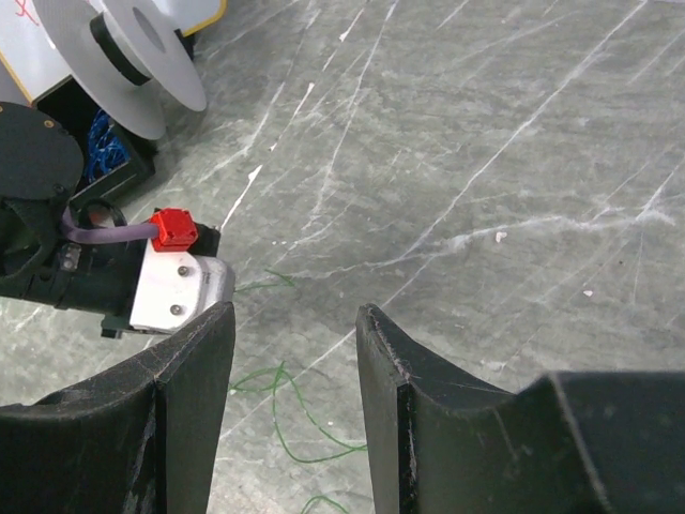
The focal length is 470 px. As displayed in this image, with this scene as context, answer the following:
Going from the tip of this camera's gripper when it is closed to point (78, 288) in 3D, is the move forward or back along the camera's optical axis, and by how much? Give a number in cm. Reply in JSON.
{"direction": "forward", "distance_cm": 12.2}

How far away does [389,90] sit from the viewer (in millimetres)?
482

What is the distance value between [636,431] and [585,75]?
1.506ft

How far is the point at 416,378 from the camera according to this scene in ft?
0.274

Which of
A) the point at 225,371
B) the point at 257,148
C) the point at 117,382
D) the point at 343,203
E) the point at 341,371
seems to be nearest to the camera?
the point at 117,382

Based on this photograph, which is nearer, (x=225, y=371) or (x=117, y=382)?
(x=117, y=382)

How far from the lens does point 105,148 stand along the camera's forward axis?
582 mm

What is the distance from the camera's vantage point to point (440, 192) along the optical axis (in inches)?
16.52

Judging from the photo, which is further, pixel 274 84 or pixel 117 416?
pixel 274 84

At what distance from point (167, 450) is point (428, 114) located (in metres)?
0.429

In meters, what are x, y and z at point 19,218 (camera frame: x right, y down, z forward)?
(-0.153, -0.018, 0.209)

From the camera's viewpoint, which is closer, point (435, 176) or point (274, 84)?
point (435, 176)

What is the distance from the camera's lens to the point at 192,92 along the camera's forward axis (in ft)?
1.719

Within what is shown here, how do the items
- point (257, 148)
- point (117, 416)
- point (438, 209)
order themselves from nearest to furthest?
1. point (117, 416)
2. point (438, 209)
3. point (257, 148)

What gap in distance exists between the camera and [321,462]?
1.205ft

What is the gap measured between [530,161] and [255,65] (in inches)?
13.84

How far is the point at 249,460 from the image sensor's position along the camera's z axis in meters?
0.386

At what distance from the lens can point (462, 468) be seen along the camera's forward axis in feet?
0.179

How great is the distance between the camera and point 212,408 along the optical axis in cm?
11.3

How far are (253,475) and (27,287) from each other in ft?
0.763

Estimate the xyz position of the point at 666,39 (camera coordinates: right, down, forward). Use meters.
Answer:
(0.270, -0.182, 0.402)

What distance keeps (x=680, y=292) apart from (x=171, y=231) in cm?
33.5

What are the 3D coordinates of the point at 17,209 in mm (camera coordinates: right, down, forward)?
(-146, -21, 198)

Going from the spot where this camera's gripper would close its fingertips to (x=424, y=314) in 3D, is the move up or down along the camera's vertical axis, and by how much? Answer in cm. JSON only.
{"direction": "down", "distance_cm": 2.9}

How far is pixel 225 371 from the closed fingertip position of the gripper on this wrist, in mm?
30

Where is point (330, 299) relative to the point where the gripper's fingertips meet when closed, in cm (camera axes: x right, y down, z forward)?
(0.4, 2.0, 26.8)

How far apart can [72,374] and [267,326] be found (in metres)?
0.241
